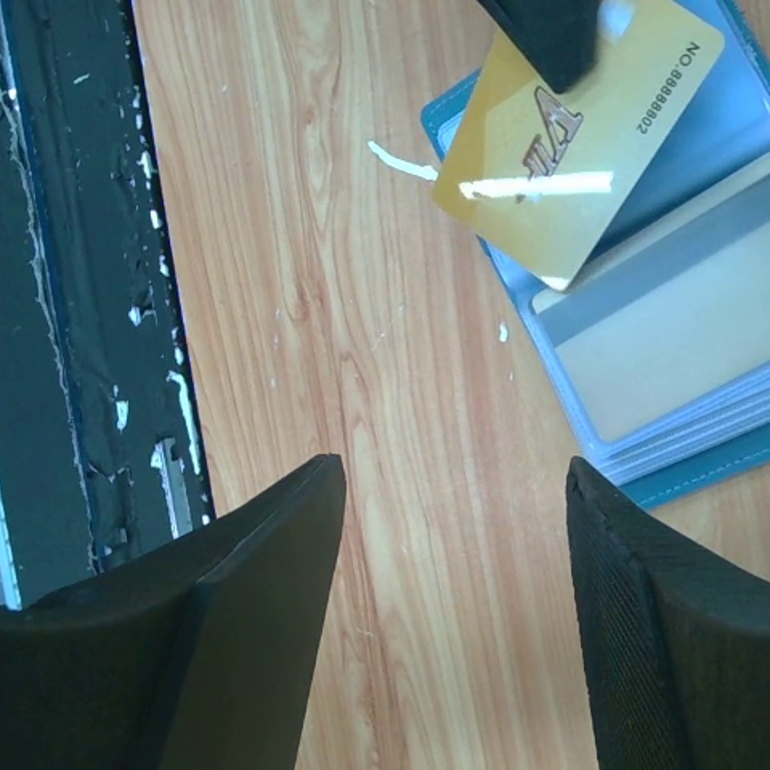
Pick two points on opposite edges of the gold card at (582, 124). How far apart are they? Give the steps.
Actual size ≈ 5.4 cm
Opposite edges: (486, 62), (648, 167)
Size in the image = √((648 - 486)² + (167 - 62)²) = 193 px
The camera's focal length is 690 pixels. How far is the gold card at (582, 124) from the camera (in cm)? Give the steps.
Depth = focal length · actual size / size in the image = 690 · 5.4 / 193 = 19.3 cm
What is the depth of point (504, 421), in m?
0.247
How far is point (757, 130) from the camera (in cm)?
20.3
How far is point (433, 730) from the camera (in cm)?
26.7
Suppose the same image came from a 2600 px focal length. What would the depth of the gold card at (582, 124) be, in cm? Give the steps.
Depth = focal length · actual size / size in the image = 2600 · 5.4 / 193 = 72.7 cm
